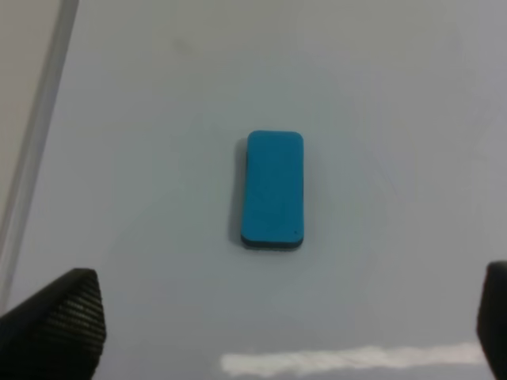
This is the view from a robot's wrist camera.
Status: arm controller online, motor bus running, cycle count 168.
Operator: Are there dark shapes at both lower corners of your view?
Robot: Yes, a dark shape pokes in at each lower corner.
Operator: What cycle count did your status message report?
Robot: 168 cycles
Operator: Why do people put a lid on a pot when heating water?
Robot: A lid traps heat and steam, so the water boils faster.
Operator: Range to the eraser at [273, 191]?
Robot: About 37.3 cm.
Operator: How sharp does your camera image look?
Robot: It looks a little soft, without much fine detail.
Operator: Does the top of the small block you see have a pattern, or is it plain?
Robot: It is plain, with one solid colour and no obvious pattern.
Operator: How wide must the gripper open to fit around the eraser at [273, 191]?
Robot: About 4.6 cm.
